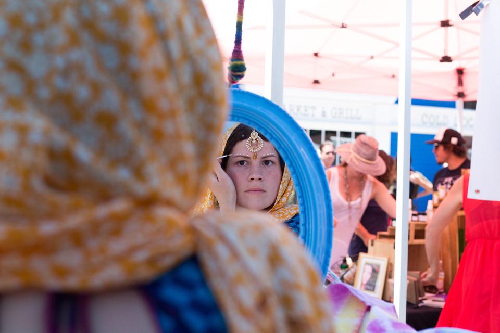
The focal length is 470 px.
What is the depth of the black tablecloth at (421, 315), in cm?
246.3
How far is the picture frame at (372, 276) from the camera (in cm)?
266.4
